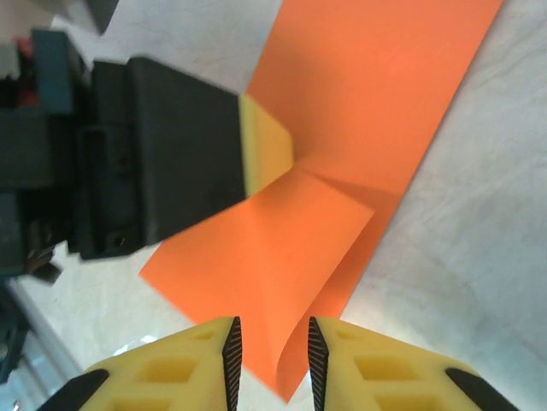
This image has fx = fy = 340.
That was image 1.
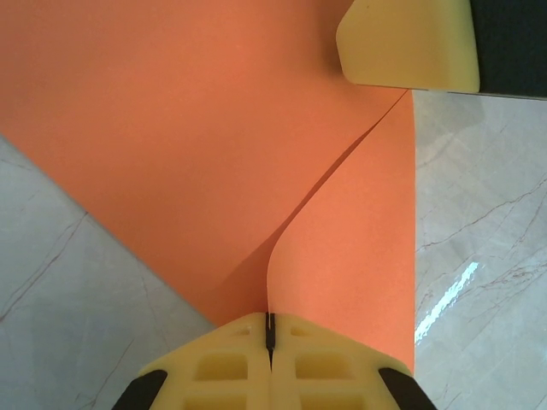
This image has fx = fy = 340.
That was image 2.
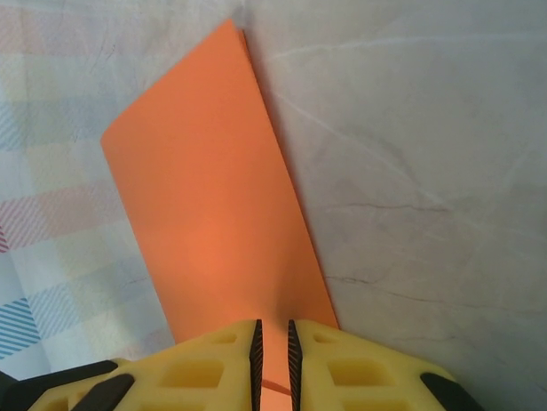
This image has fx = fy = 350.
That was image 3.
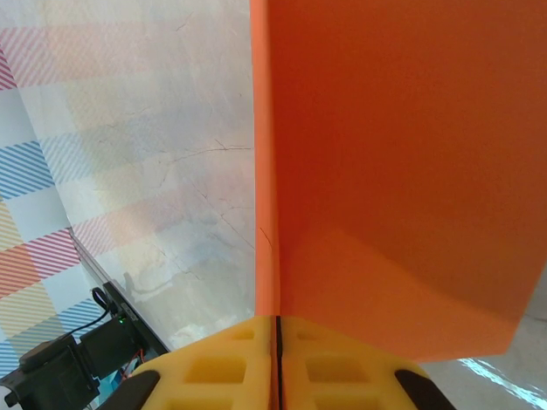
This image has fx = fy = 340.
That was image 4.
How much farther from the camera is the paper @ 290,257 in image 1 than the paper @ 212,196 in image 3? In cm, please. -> 5.1 cm
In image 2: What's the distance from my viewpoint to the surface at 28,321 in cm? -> 7.6 cm
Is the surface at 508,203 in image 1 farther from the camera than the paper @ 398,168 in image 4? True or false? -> True
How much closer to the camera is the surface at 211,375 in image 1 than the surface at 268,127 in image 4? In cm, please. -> 6.0 cm
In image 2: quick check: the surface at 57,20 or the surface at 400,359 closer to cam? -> The surface at 57,20
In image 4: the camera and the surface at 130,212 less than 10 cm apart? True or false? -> False
